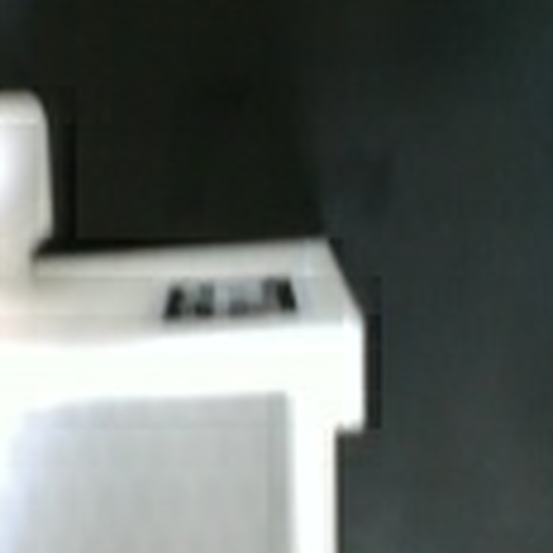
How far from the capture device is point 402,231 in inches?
5.51

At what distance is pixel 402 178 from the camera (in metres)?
0.139

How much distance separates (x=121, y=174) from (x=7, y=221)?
1.20 inches

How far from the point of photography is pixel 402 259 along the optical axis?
14.1 centimetres

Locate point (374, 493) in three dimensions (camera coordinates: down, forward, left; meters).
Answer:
(0.023, 0.146, -0.019)

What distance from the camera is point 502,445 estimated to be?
14.6 cm

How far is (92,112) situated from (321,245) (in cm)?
4.4

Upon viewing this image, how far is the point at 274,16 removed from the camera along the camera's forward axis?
13.3cm

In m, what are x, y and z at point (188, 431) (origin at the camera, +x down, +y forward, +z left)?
(0.017, 0.141, 0.017)

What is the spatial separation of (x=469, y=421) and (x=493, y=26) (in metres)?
0.041

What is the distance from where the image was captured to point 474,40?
136 millimetres

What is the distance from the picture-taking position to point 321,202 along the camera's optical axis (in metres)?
0.138

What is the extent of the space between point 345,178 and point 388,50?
15 mm

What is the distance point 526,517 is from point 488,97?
0.046 m

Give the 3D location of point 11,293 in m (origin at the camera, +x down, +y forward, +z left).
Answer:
(0.001, 0.114, 0.041)

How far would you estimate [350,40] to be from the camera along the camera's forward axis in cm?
13.5

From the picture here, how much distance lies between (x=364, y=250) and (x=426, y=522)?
0.033 m

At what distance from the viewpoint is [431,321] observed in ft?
0.467
